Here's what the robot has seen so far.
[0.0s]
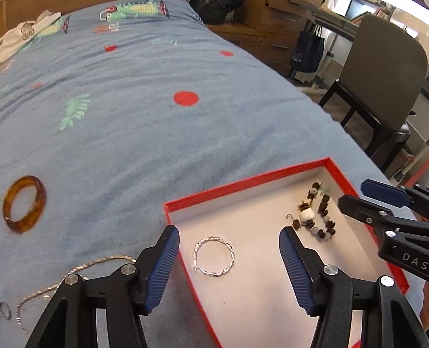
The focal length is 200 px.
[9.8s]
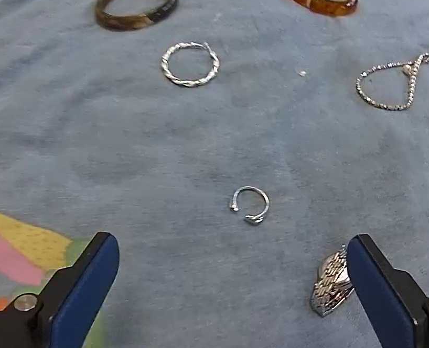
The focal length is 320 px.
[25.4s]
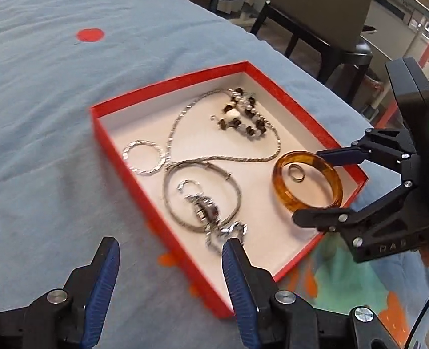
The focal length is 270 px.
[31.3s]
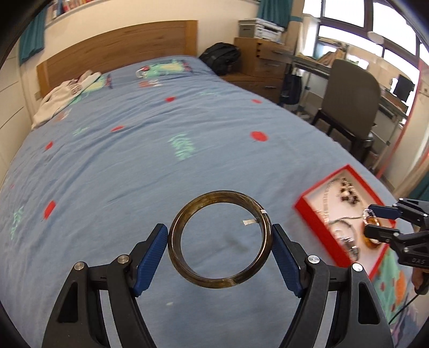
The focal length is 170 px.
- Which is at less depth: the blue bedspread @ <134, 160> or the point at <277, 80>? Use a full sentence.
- Looking at the blue bedspread @ <134, 160> and the point at <277, 80>, what sits nearer the lens is the blue bedspread @ <134, 160>.
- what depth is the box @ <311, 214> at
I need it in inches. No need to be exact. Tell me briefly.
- The z-distance from the camera to the box @ <311, 214> is 9in.
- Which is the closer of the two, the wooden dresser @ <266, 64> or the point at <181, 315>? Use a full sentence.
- Between the wooden dresser @ <266, 64> and the point at <181, 315>, the one more in the foreground is the point at <181, 315>.
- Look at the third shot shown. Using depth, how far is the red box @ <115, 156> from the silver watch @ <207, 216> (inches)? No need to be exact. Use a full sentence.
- The 3D distance between the red box @ <115, 156> and the silver watch @ <207, 216> comes to 3in.
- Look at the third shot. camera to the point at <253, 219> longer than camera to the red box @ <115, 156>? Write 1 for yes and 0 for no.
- 1
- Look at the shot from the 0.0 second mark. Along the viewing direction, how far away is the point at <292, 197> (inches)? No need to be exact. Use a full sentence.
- In camera coordinates, the point at <292, 197> has a depth of 9in.
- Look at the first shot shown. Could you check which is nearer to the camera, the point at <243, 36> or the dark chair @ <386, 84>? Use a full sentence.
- Measured from the camera, the closer of the point at <243, 36> and the dark chair @ <386, 84> is the dark chair @ <386, 84>.
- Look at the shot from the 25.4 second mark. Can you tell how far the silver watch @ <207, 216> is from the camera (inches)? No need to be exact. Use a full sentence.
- The distance between the lens and the silver watch @ <207, 216> is 9in.
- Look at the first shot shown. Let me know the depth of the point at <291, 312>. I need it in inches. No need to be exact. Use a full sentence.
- The range from the camera to the point at <291, 312> is 6in.
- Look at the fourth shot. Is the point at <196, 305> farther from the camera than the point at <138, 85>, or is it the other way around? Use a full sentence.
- Of the two, the point at <196, 305> and the point at <138, 85>, the farther is the point at <138, 85>.
